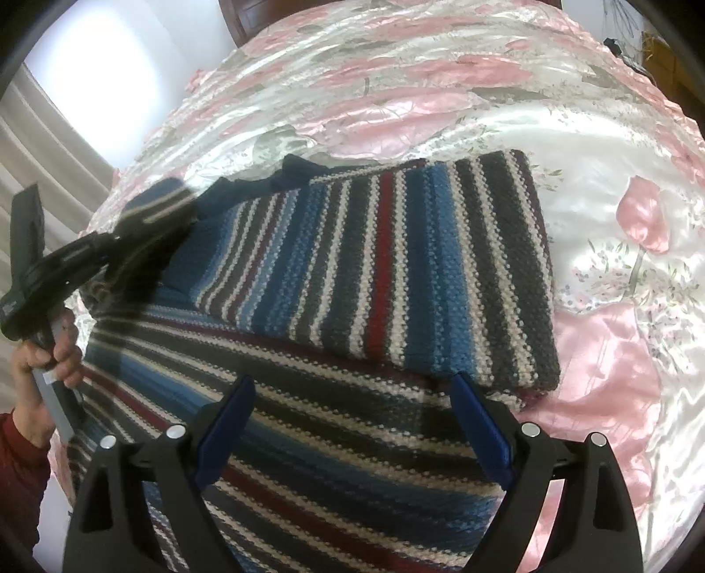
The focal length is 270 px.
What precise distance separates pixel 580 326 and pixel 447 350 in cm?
8.2

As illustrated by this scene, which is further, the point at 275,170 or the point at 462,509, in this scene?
the point at 275,170

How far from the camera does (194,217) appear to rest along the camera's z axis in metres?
0.298

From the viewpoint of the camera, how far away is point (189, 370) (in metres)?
0.194

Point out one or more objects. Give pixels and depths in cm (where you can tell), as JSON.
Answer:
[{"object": "cuff", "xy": [163, 192]}, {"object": "knitted sweater", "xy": [361, 273], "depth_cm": 17.8}]

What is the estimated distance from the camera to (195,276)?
0.248 metres

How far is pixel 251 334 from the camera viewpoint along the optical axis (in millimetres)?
193

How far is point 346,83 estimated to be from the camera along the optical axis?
36.3 cm

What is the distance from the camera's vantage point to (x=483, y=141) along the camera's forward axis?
0.201 m

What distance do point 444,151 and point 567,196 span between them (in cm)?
12.0

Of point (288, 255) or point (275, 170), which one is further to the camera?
point (275, 170)

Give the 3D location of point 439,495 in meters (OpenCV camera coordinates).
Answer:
(0.042, 0.093, 0.099)

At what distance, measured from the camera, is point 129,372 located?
0.210 meters

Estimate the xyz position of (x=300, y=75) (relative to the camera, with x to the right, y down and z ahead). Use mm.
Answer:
(-115, -504, 447)

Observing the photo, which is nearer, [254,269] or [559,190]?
[559,190]

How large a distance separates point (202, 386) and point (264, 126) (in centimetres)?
39.4

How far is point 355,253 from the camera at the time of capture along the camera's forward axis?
18.8 centimetres

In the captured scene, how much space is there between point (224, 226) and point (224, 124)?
0.360m
